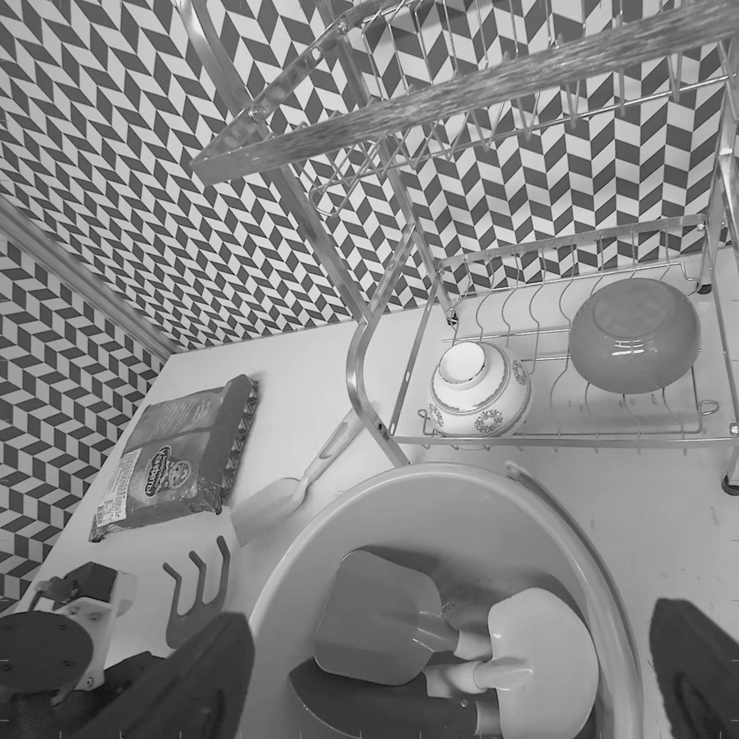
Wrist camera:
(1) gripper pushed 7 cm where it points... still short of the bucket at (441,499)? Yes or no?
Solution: yes
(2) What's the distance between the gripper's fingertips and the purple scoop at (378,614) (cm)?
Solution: 22 cm
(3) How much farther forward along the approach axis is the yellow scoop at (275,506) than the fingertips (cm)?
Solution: 32 cm
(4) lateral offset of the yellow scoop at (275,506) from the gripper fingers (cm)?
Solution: 18 cm left
